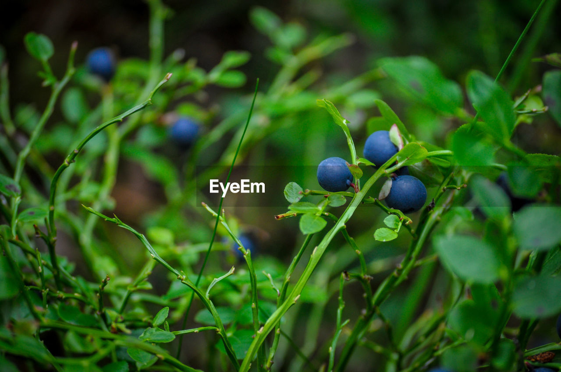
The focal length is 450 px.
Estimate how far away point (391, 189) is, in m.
0.079
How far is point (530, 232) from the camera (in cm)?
5.8
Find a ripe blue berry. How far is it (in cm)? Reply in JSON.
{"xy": [381, 150], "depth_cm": 8.4}
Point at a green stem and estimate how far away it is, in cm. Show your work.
Pixel: (217, 215)
Edge pixels: (179, 352), (257, 79)
Span in the image = sqrt((257 - 179)^2 + (352 - 79)^2) = 284 px
Real span: about 5.2 cm
Depth = focal length * real span / span in the image = 450 * 5.2 / 284 = 8.2 cm
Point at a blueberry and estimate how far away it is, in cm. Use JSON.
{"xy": [406, 194], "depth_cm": 7.8}
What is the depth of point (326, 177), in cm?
7.8
